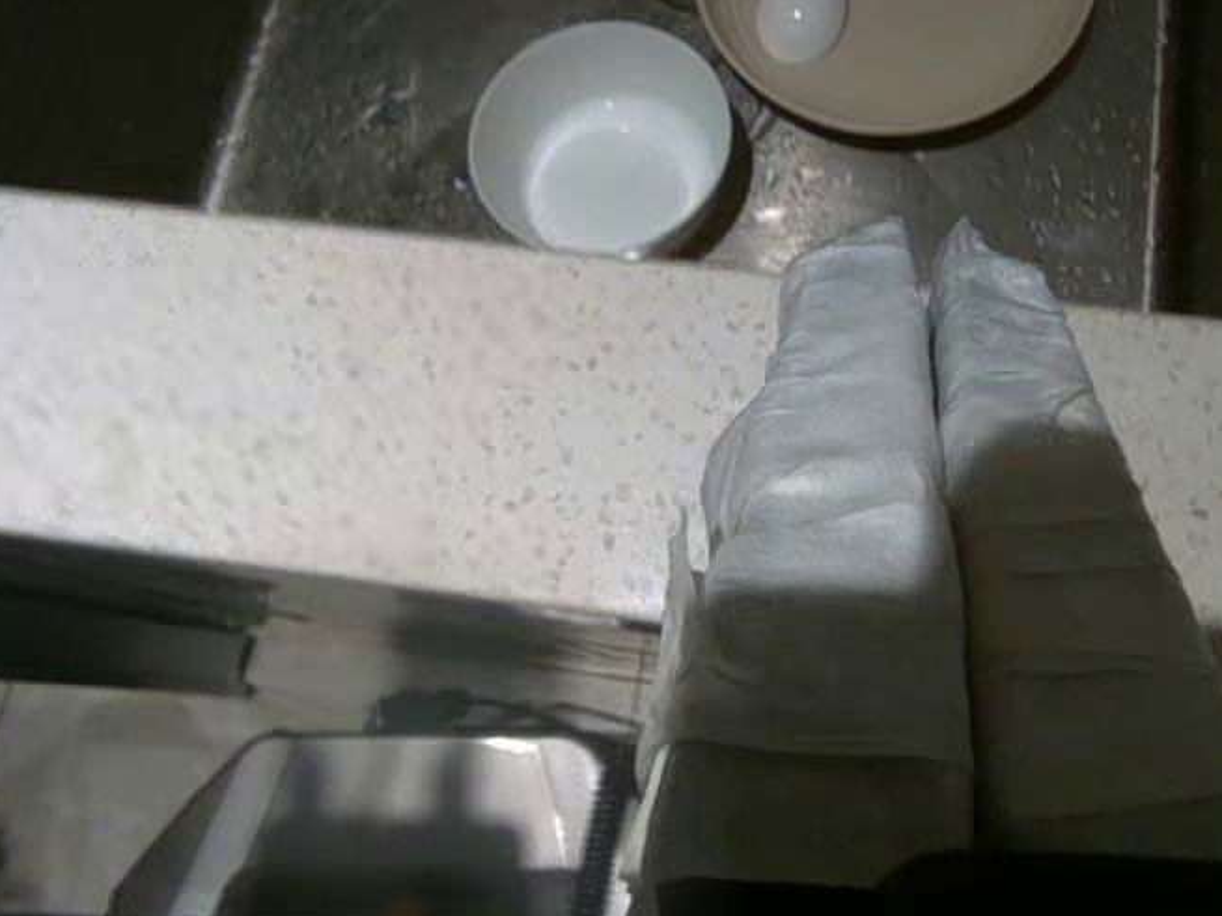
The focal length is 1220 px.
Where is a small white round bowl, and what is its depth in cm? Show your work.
Location: (599, 120)
Endpoints: (472, 121), (727, 153)
Size in pixels = √((727 - 472)² + (153 - 121)²) = 257 px
True size ≈ 12.7 cm
Distance from the camera = focal length · true size / size in pixels = 1220 · 12.7 / 257 = 60.3 cm
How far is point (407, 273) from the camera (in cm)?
36.4
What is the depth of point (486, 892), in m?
0.888
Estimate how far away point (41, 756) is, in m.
1.168
